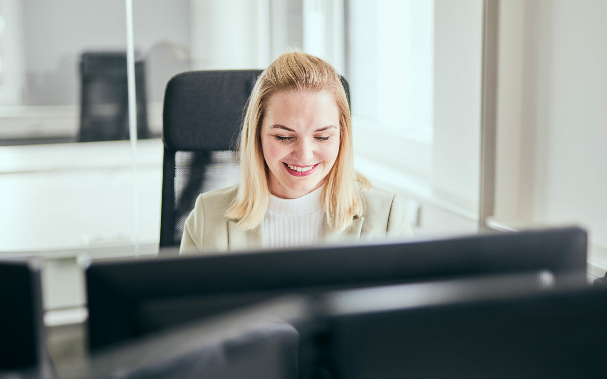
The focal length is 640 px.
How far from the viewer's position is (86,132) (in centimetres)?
275

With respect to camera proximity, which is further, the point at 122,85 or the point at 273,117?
the point at 122,85

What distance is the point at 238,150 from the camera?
1729 mm

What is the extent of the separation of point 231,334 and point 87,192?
2480 mm

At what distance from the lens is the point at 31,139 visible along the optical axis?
272 cm

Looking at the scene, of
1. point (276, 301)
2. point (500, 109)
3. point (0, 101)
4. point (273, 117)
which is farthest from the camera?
point (0, 101)

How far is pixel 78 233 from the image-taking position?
2.85 metres

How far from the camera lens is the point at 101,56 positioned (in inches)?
106

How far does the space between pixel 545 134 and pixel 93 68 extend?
184 cm

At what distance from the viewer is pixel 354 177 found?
1472 millimetres

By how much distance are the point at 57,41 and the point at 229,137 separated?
133 cm

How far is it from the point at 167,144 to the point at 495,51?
116 cm

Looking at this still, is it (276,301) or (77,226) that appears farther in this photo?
(77,226)

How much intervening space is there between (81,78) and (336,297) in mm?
2371

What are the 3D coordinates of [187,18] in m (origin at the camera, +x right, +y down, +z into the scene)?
(-0.51, -0.75, 2.75)

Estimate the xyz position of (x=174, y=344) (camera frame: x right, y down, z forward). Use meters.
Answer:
(-0.10, 0.12, 0.49)

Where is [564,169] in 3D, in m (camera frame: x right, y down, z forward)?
(0.79, -0.06, 1.94)

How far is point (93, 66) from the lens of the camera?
2.71m

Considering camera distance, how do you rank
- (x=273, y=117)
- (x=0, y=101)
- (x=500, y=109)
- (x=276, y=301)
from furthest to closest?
(x=0, y=101) → (x=500, y=109) → (x=273, y=117) → (x=276, y=301)

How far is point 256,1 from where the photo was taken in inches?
112

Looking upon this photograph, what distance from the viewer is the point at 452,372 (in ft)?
1.95

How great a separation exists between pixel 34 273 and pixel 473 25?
78.3 inches

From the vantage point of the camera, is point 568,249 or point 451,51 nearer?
point 568,249
